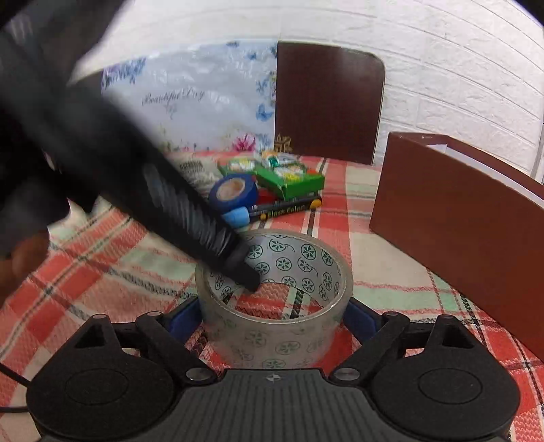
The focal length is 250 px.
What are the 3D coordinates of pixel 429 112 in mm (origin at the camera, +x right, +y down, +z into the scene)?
(309, -255, 389)

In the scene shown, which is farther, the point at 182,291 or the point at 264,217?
the point at 264,217

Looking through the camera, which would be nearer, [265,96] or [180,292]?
[180,292]

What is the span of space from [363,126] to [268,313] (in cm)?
40.4

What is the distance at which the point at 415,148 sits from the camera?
0.560 feet

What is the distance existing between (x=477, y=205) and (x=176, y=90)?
21.61 inches

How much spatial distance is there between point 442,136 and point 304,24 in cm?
33.2

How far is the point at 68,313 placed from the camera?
0.13m

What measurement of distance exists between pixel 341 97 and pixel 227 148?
250mm

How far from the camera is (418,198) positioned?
0.18 meters

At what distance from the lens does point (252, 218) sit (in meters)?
0.25

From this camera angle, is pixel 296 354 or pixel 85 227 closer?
pixel 296 354

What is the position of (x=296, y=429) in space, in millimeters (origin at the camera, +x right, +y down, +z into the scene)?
(4, 37, 39)

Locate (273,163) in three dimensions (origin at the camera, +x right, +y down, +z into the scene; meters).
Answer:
(-0.003, -0.104, 0.334)

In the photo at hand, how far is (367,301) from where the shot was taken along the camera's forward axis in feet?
0.55

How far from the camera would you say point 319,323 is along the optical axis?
9.7 cm

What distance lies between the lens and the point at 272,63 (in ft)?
1.27

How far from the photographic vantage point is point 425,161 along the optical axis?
167 millimetres

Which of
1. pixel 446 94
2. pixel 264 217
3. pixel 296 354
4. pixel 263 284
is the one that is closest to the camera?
pixel 296 354

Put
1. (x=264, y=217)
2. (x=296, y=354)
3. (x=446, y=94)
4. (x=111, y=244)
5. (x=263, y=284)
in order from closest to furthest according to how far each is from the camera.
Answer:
(x=296, y=354), (x=263, y=284), (x=111, y=244), (x=264, y=217), (x=446, y=94)

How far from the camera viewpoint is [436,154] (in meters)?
0.16

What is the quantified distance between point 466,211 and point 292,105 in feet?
1.24

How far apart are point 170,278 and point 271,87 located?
1.313ft
